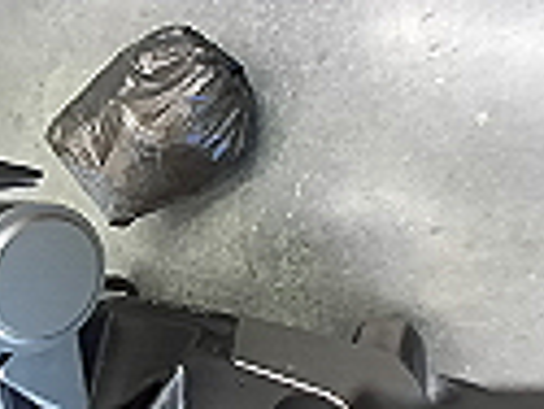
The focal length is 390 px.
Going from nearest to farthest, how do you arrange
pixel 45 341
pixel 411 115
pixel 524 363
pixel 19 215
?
pixel 19 215
pixel 45 341
pixel 524 363
pixel 411 115

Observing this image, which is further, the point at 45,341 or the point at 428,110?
the point at 428,110

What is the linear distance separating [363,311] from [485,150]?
289 mm

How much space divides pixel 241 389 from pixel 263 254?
0.316 m

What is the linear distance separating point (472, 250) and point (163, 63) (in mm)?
510

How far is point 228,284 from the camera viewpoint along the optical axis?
0.732 m

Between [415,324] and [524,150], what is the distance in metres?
0.276

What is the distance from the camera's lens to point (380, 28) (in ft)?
2.032

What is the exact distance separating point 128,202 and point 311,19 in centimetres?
44.2

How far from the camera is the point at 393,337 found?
484 millimetres

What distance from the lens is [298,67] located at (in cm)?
68.2

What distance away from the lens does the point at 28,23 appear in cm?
113.8

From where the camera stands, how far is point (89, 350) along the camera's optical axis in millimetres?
559

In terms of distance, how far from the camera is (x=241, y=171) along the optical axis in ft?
2.389

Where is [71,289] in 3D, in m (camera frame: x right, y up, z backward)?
(-0.190, -0.081, -0.366)

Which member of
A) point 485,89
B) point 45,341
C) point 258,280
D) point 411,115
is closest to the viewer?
point 45,341

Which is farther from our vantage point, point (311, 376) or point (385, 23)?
point (385, 23)

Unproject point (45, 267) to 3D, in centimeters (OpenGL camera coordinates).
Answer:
(-20.2, -5.7, -34.3)

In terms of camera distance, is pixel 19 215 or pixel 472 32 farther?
pixel 472 32

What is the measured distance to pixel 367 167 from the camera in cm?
62.0

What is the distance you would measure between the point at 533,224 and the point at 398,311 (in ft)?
0.690

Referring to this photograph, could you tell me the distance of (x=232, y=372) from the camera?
16.18 inches

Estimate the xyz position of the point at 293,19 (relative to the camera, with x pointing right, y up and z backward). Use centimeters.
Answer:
(3.7, 32.4, -68.9)
